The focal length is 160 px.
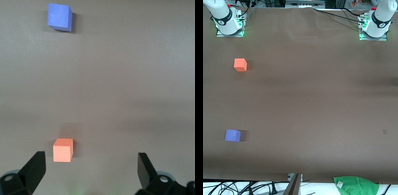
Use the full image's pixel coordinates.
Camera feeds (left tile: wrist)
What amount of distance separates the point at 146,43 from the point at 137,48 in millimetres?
37

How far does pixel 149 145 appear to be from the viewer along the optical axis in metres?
0.613

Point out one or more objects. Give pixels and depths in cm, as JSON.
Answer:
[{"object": "purple block", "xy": [59, 16], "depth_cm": 46.2}, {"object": "orange block", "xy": [62, 149], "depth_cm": 56.2}]

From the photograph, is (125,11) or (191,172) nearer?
(125,11)

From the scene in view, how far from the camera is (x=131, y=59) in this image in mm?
544

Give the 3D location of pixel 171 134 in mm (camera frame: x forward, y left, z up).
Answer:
(602, -291, -146)

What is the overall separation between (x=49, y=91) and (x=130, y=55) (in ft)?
1.021

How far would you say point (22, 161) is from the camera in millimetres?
632

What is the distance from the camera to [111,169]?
0.639 meters

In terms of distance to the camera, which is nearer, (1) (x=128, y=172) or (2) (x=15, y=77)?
(2) (x=15, y=77)

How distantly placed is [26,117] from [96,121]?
264 mm

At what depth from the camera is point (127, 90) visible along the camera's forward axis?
0.567m

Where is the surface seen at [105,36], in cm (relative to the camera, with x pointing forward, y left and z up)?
(52.8, -2.7, 20.6)

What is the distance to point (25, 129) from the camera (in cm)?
60.3

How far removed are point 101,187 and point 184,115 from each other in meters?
0.450

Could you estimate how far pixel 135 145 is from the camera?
614 mm

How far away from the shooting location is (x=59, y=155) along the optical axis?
1.856 feet

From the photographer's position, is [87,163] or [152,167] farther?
[87,163]
